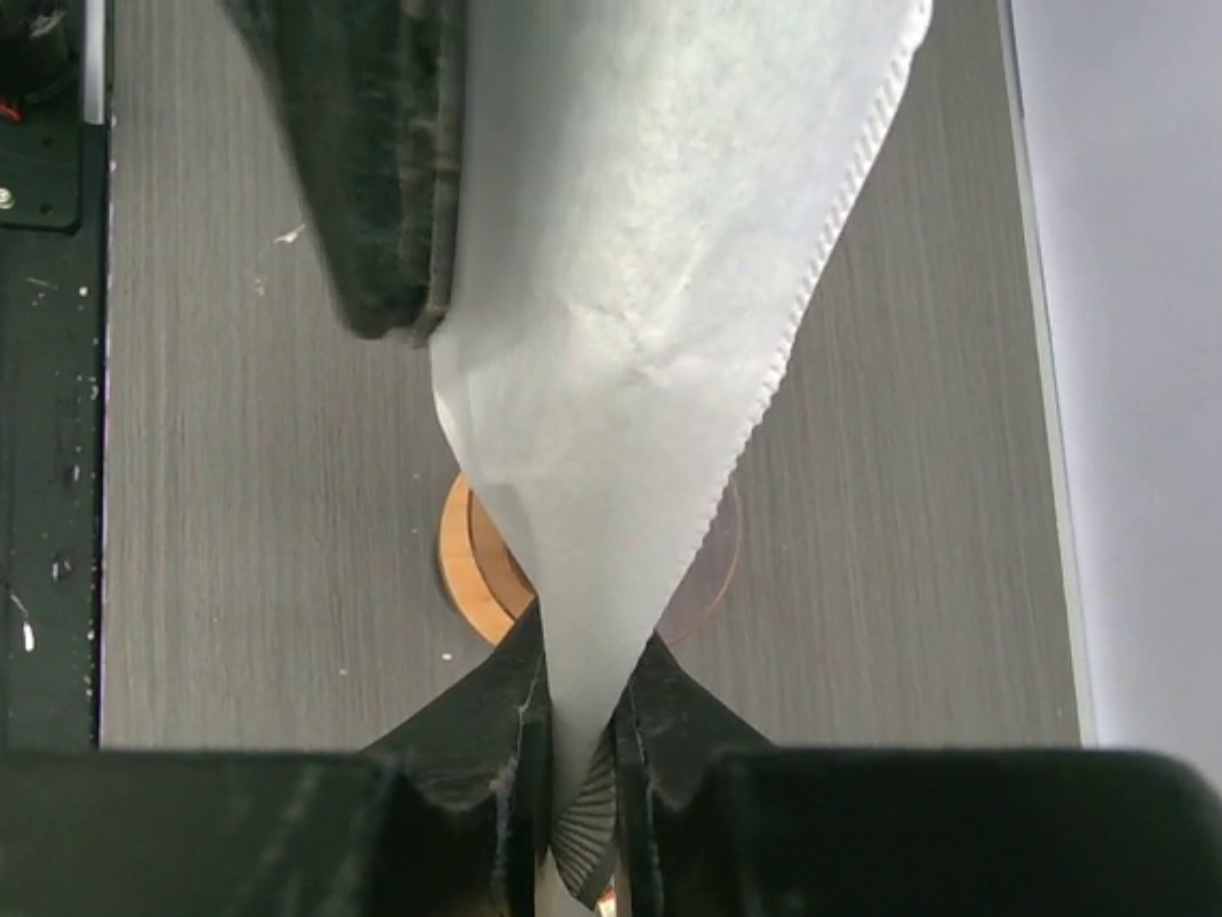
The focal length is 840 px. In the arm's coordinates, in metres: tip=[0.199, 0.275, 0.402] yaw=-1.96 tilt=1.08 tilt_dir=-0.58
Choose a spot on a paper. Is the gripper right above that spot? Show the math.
Paper: at (671, 151)
Spot straight below the gripper: (378, 643)
Offset right in the picture ≈ -0.020 m (as if seen from straight overhead; perspective puts the point's pixel right of the landing spot)
Offset up in the picture ≈ 0.037 m
Picture right, in the arm's axes = (cos(yaw), sin(yaw)) = (cos(-1.96), sin(-1.96)) = (-0.379, -0.925)
Picture up, in the arm's axes = (-sin(yaw), cos(yaw)) = (0.925, -0.379)
Move = offset right * picture right + offset up * picture up = -0.020 * (-0.379, -0.925) + 0.037 * (0.925, -0.379) = (0.042, 0.004) m
Goal = tip + move = (0.199, 0.275) + (0.042, 0.004) = (0.241, 0.279) m
Length of the move = sqrt(0.042^2 + 0.004^2) = 0.042 m
Lined up (within 0.02 m)? 0.042 >= 0.02, so no
